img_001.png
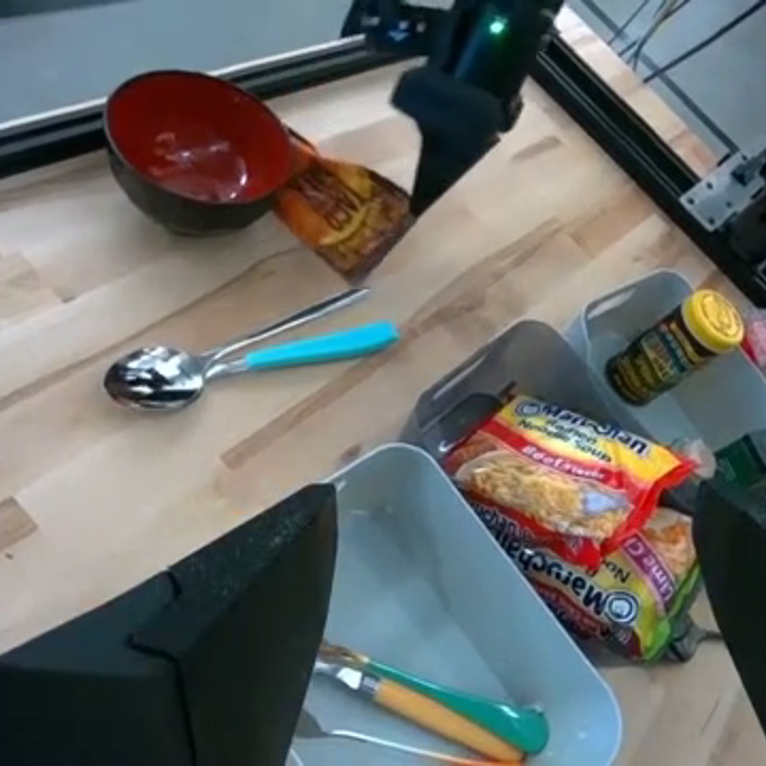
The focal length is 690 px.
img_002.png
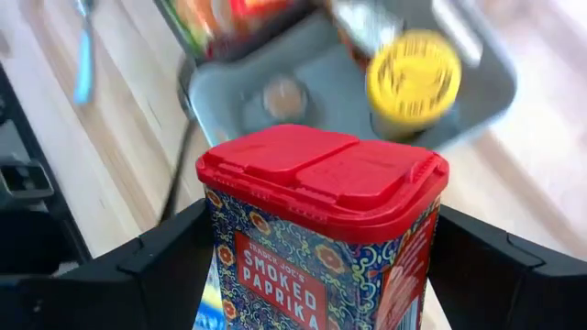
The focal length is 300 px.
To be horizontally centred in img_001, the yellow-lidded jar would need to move left.
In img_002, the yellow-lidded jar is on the right.
